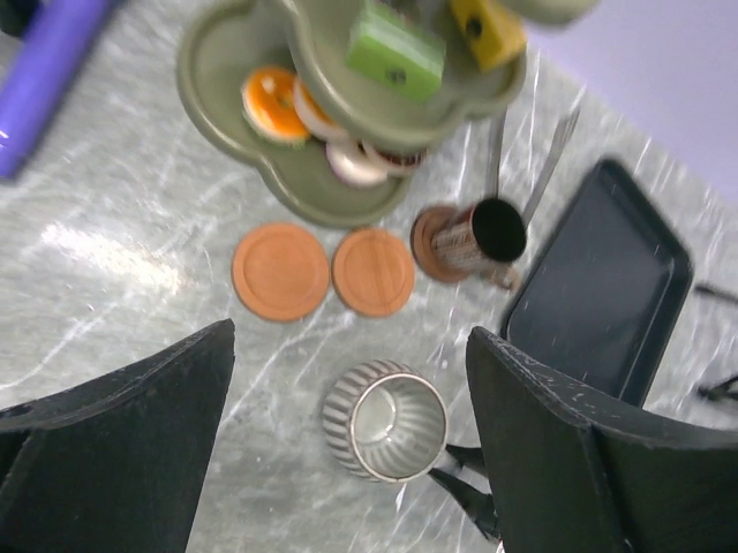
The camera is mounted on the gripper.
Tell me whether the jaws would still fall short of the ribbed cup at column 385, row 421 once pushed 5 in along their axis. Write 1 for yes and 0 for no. 0
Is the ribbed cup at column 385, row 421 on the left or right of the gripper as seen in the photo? To center on the ribbed cup at column 385, row 421, the arm must translate right.
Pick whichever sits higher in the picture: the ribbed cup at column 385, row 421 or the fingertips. The fingertips are higher in the picture.
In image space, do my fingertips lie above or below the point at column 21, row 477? In the photo, the fingertips are above the point at column 21, row 477.
